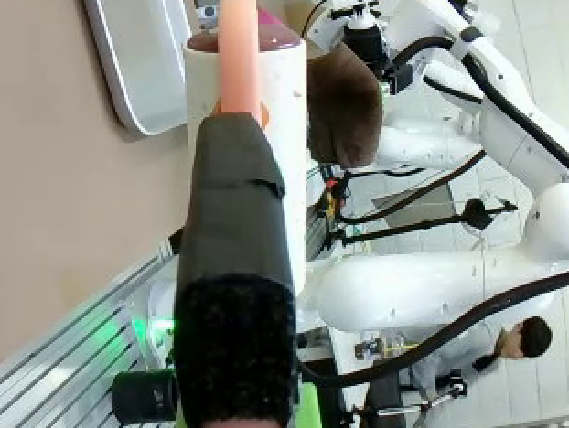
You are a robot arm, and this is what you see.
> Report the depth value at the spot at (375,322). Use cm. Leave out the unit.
94.7
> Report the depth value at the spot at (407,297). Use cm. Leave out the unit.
94.8
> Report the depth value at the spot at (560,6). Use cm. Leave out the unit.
341.2
